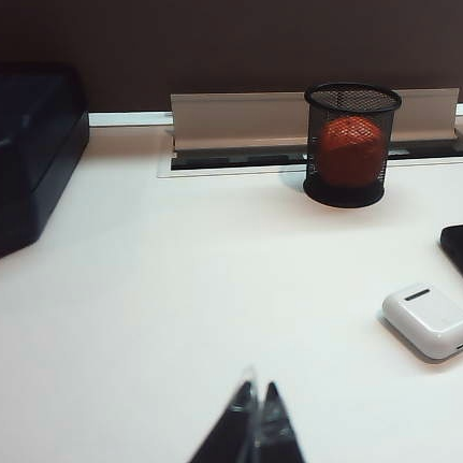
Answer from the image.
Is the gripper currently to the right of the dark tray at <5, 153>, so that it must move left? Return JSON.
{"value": true}
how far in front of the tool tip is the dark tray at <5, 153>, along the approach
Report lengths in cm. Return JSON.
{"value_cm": 26.2}
